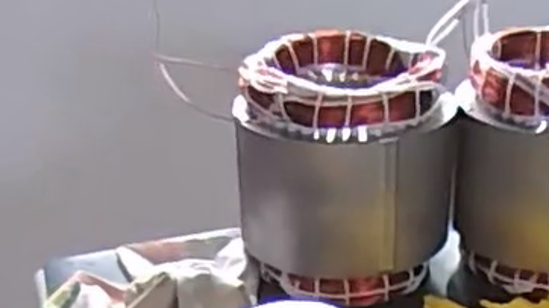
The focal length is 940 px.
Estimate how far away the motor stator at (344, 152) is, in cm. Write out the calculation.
Edge pixels: (346, 30), (346, 307)
True size ≈ 20.6 cm
Size in the image = 307 − 30 = 277 px
Distance from the camera = focal length × true size / size in the image = 940 × 20.6 / 277 = 69.9 cm
